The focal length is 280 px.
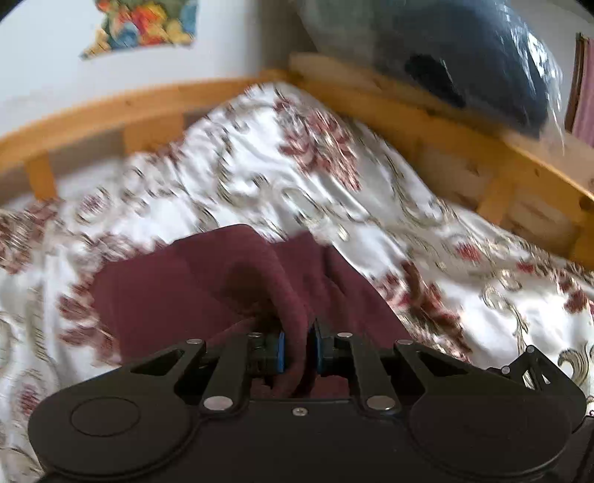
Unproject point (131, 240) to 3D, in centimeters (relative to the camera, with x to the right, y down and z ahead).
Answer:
(-19.7, -1.7, 28.2)

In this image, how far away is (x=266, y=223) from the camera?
342 millimetres

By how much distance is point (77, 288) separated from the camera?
233mm

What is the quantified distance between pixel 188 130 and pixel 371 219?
37.3 cm

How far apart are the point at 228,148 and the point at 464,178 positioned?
38.4 cm

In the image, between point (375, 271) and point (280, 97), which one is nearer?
point (375, 271)

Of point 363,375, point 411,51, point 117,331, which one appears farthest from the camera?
point 411,51

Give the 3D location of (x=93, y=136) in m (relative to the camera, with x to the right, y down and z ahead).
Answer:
(-0.353, -0.204, 0.342)

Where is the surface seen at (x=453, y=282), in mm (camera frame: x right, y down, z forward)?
(164, 28, 264)

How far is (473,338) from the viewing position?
23.0cm

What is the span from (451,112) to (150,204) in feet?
1.535

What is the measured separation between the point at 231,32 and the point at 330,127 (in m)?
0.331

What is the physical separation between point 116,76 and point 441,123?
22.39 inches

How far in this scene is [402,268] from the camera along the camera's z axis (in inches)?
11.32

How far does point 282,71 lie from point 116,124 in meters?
0.355

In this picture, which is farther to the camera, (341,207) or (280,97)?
(280,97)

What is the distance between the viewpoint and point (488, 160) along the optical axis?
1.111 ft

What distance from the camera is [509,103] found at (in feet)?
0.756

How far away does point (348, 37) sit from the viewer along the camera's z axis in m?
0.351

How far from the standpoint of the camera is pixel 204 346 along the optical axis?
3.48 inches

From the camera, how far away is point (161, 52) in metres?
0.374

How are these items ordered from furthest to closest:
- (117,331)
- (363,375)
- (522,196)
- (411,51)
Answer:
(522,196) > (411,51) > (117,331) > (363,375)

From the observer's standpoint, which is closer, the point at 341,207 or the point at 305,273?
the point at 305,273
